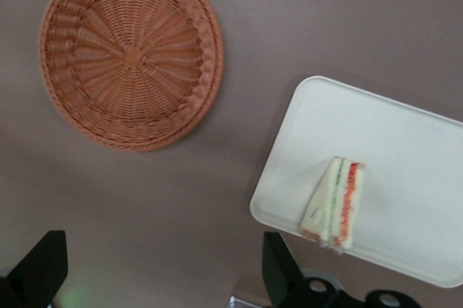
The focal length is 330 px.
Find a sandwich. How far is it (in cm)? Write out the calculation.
Pixel: (333, 203)
Edge pixels: (313, 195), (357, 209)
Span in pixels = √((357 − 313)² + (209 − 195)²) = 46 px
Actual span ≈ 7.5 cm
Distance from the camera = focal length × actual span / span in pixels = 330 × 7.5 / 46 = 53.8 cm
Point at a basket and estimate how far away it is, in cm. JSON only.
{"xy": [130, 51], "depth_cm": 54.0}
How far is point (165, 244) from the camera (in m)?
0.62
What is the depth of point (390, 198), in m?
0.55
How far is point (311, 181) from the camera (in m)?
0.56
